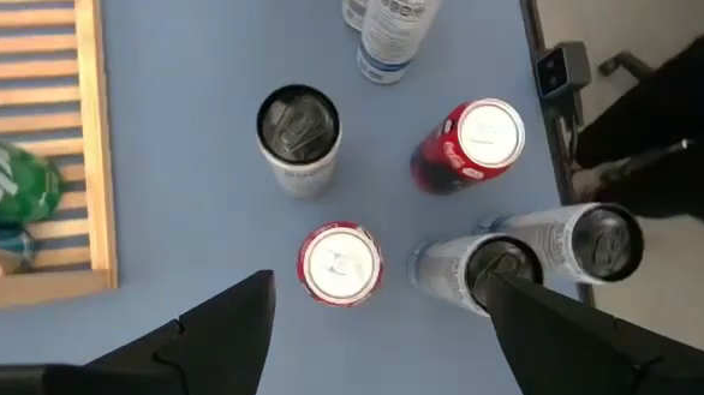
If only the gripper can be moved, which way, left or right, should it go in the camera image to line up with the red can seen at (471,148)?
Right
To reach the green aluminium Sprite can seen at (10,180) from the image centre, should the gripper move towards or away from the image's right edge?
Away from
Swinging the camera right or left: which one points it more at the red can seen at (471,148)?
Right
